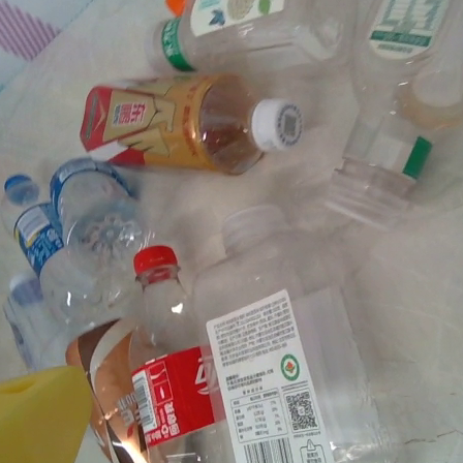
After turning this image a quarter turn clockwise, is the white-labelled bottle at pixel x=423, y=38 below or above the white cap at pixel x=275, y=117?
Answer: Below
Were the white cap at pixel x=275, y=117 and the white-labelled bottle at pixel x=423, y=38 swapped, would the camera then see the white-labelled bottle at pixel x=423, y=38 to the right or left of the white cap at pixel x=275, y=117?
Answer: Left
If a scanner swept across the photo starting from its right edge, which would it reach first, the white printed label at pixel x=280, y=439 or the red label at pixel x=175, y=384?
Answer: The white printed label
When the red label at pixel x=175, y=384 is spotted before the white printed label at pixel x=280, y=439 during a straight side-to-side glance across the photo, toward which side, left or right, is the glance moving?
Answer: Right
